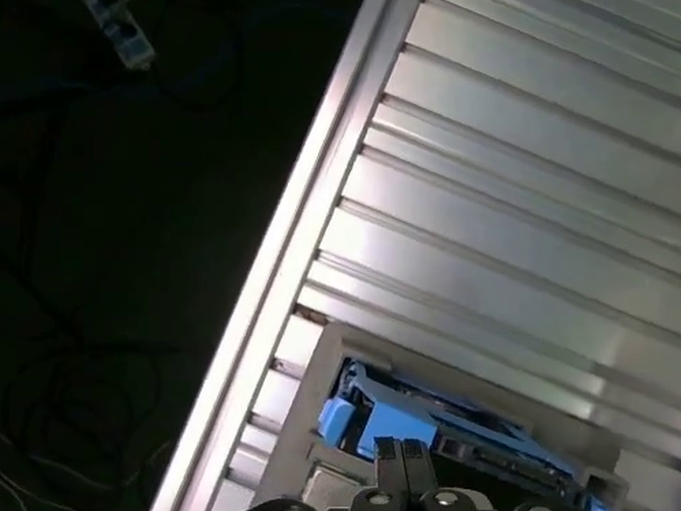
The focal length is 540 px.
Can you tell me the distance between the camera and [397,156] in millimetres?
372

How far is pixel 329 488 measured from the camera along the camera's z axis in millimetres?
339

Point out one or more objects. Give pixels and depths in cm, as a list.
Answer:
- power strip [113,23]: 119.0 cm
- disk [476,436]: 23.2 cm
- grey tray [315,392]: 35.6 cm
- ribbed table [587,155]: 36.9 cm

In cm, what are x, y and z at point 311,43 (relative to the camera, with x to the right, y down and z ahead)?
(-6.4, -47.9, 122.0)

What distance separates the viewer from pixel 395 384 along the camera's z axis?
30.7 centimetres

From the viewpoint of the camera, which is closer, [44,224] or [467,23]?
[467,23]

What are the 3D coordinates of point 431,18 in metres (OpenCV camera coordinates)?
(0.065, -0.168, 0.378)

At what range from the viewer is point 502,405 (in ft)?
1.16

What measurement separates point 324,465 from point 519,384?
0.14 meters

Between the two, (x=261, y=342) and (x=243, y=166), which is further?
(x=243, y=166)

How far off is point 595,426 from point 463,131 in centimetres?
22.2

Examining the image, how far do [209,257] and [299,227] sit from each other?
0.86 meters

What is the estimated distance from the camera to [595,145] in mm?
369

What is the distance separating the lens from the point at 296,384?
0.36 metres

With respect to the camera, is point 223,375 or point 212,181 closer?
point 223,375

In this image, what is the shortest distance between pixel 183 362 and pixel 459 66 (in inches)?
38.73

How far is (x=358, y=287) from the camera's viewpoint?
0.37 meters

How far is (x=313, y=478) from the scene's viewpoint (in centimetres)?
34.1
